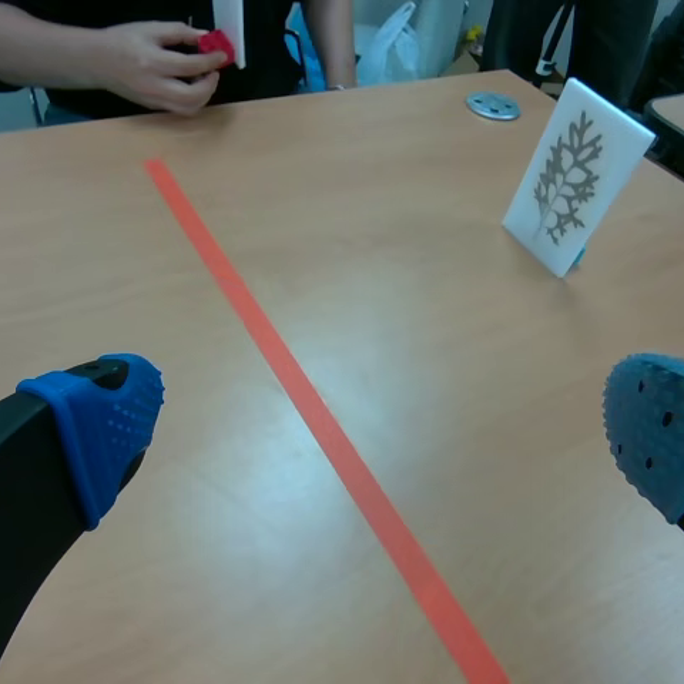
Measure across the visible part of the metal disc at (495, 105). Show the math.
Physical span ~ 7.2 cm
Opposite edges: (466, 100), (520, 111)
Span in pixels = sqrt((520 - 466)**2 + (111 - 100)**2) = 55 px
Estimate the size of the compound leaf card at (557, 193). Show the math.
Physical span ~ 14.6 cm
Opposite edges: (524, 247), (614, 105)
Span in pixels = sqrt((614 - 524)**2 + (247 - 105)**2) = 168 px
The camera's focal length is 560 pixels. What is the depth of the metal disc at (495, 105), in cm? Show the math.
Depth = focal length * physical span / span in pixels = 560 * 7.2 / 55 = 73.3 cm
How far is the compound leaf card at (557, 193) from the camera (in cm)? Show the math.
Depth = focal length * physical span / span in pixels = 560 * 14.6 / 168 = 48.7 cm
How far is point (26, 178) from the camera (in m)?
0.506
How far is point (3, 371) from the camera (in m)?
0.371
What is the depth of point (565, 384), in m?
0.430
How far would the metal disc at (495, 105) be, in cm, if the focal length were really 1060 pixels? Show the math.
Depth = focal length * physical span / span in pixels = 1060 * 7.2 / 55 = 138.8 cm
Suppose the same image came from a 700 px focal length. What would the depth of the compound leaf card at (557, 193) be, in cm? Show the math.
Depth = focal length * physical span / span in pixels = 700 * 14.6 / 168 = 60.8 cm
